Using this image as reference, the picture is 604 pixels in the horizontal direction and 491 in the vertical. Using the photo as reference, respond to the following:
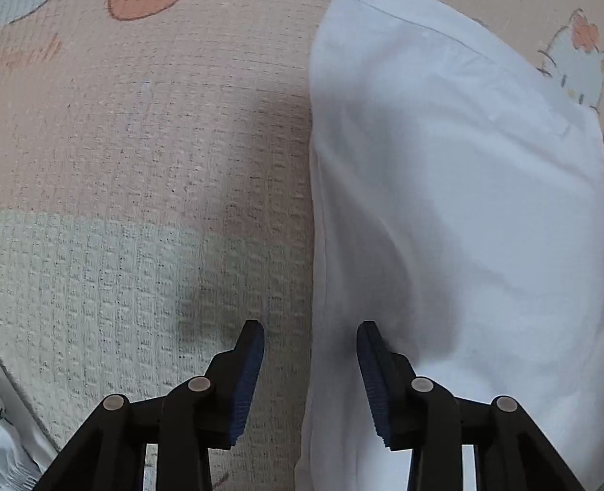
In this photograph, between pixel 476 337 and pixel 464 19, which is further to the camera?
pixel 464 19

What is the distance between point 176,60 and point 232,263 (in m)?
0.12

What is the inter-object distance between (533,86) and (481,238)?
17.4 centimetres

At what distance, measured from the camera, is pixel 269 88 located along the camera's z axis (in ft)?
0.45

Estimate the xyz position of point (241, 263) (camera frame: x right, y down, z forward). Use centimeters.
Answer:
(-2.6, 0.8, 12.4)

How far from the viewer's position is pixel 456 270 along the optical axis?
12.7 cm

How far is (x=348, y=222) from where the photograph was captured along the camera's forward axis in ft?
0.42

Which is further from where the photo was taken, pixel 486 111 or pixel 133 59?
pixel 486 111

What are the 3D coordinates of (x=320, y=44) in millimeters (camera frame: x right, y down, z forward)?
(10, -119, 144)

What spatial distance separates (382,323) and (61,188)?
0.553 feet

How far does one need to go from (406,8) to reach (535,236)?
7.17 inches

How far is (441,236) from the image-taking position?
12.9 cm

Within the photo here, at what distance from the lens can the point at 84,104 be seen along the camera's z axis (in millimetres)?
113

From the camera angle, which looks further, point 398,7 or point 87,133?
point 398,7

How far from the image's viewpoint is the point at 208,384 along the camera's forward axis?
71 mm

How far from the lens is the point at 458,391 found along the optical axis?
118 mm

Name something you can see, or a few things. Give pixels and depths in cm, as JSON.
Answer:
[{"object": "pink cartoon-print mat", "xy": [122, 141], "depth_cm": 11.8}, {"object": "white folded garment", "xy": [457, 212], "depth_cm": 13.3}]

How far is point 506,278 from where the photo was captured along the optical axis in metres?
0.13
